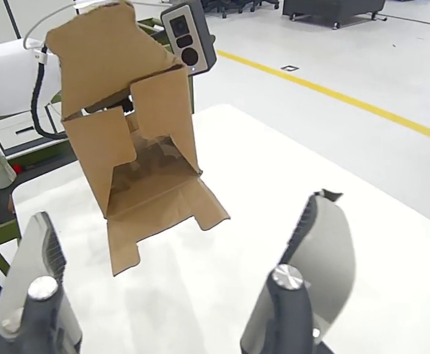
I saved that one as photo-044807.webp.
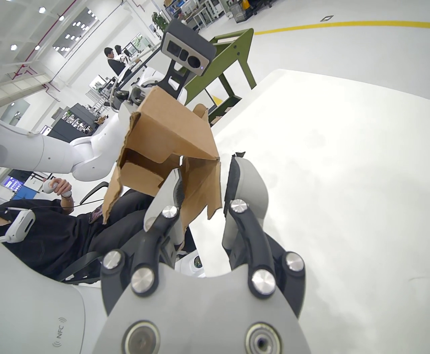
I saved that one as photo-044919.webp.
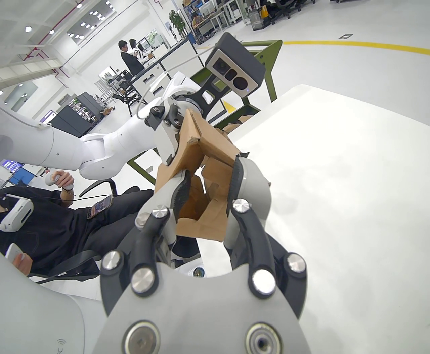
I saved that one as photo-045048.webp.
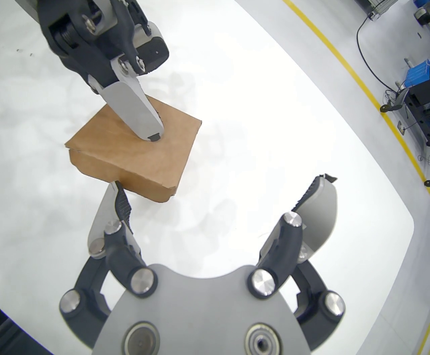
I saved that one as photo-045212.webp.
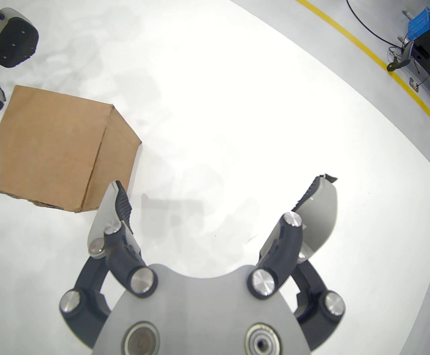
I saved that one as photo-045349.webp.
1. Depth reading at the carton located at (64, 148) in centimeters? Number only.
11.1
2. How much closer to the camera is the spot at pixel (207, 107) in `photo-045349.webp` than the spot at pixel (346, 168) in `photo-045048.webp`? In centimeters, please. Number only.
12.8
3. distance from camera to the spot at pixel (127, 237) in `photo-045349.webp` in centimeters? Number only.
7.9
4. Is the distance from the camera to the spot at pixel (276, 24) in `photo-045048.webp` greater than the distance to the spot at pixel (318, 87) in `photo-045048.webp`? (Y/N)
Y
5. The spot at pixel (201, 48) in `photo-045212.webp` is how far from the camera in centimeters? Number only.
26.0
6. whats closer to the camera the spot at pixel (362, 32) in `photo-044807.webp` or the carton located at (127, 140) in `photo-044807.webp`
carton located at (127, 140) in `photo-044807.webp`
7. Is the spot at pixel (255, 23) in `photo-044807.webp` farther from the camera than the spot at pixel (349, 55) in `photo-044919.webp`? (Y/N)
Y
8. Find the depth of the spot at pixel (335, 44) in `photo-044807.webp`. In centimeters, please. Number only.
345.6
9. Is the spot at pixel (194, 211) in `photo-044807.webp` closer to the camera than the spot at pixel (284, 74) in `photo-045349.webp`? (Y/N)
Y
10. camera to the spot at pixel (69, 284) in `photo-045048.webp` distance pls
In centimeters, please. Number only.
172.2
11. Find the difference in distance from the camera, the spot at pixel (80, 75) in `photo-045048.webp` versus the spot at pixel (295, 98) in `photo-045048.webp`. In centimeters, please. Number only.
463.7
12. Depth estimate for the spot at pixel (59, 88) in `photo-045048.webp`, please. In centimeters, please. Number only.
505.6
